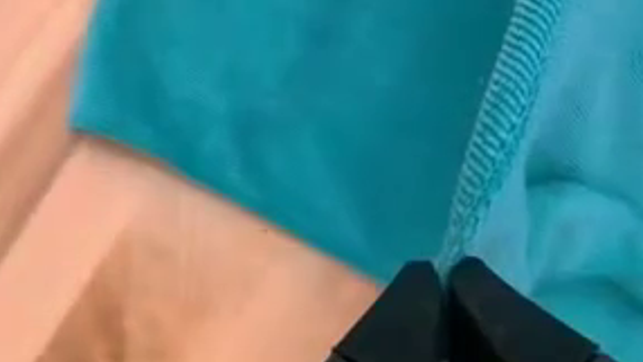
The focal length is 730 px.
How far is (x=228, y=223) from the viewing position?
23.2 cm

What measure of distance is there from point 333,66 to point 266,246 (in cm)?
6.3

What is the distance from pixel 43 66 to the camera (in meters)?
0.226

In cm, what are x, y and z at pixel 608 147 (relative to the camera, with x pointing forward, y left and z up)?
(25.3, -10.3, 1.2)

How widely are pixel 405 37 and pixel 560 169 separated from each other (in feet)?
0.232

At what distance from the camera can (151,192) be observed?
0.228 meters

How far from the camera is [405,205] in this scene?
0.241m

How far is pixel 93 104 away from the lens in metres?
0.226

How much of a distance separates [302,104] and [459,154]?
0.185ft

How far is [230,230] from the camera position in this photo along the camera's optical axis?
0.232 metres

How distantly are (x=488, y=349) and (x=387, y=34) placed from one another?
18.2 cm

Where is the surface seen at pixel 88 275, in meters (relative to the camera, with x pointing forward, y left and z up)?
(0.222, 0.068, -0.028)

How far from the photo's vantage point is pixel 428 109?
0.807 feet

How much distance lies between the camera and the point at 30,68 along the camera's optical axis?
225 mm

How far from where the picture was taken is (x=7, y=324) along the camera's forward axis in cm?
21.8

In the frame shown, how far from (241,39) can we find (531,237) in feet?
0.385

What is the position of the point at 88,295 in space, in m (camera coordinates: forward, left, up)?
(0.222, 0.068, -0.034)

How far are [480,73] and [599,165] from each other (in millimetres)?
54
